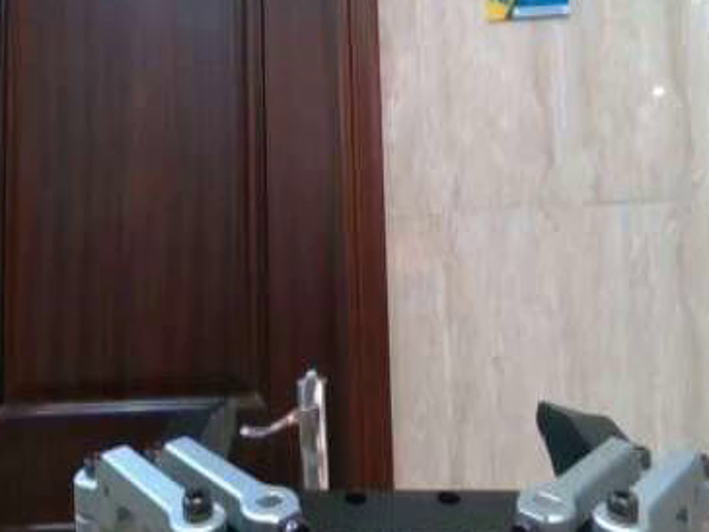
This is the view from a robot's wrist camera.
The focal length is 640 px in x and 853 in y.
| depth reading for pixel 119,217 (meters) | 0.977 |
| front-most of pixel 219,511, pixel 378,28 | pixel 219,511 |
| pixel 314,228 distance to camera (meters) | 0.966 |
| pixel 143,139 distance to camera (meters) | 0.983 |
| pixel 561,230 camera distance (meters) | 0.854 |
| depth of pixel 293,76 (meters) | 0.979 |
